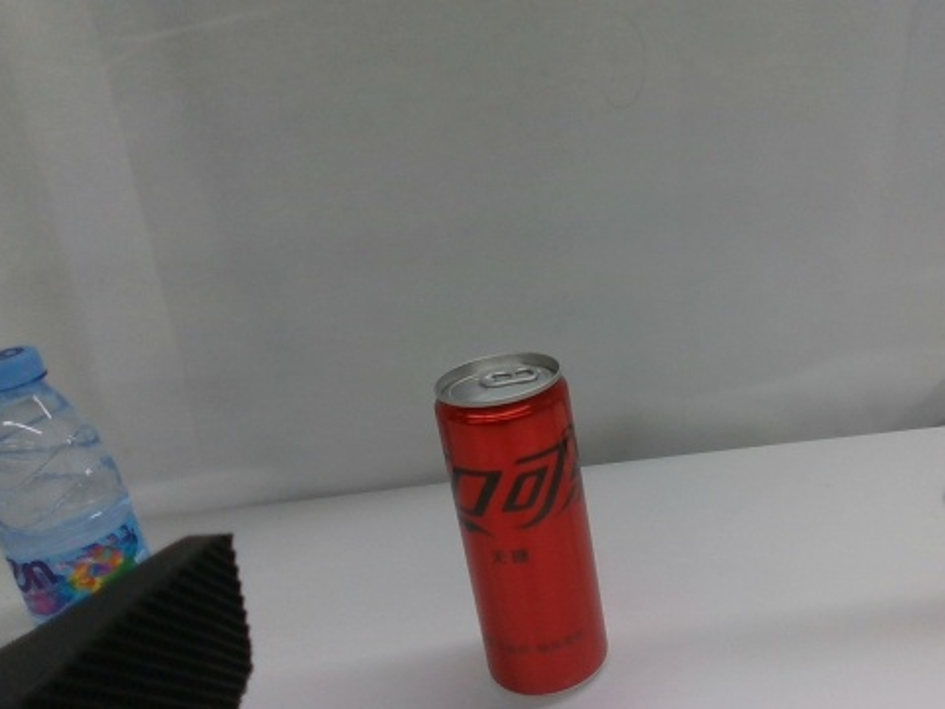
L/R offset to the blue-capped bottle (centimetres; count left as positive): 27.6
the can from gripper fingertips (centimetres): 24.4
